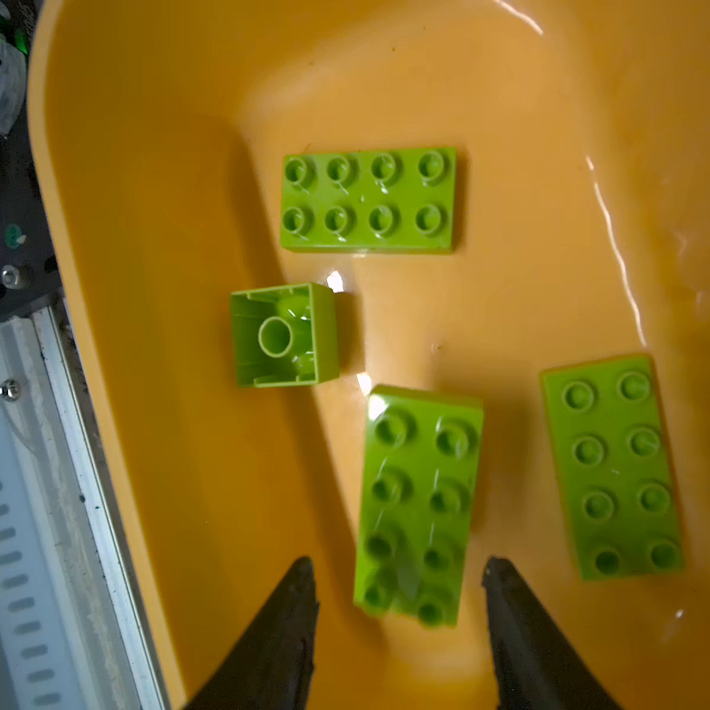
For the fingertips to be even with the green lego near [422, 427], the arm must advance 1.3 inches.
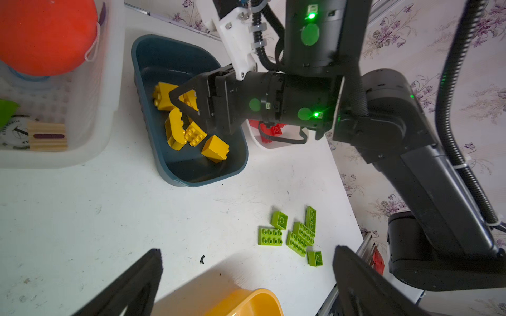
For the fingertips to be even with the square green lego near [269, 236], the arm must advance 8.3 inches.
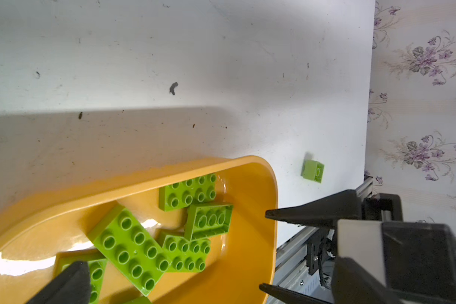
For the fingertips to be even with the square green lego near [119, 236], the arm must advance 3.0 inches.
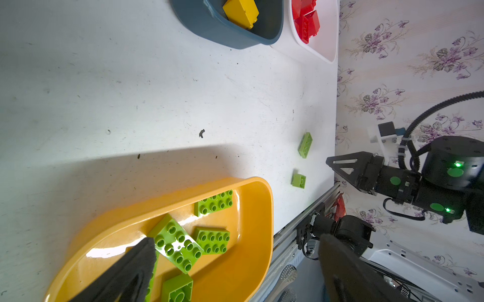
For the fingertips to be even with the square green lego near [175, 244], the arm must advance 2.6 inches.
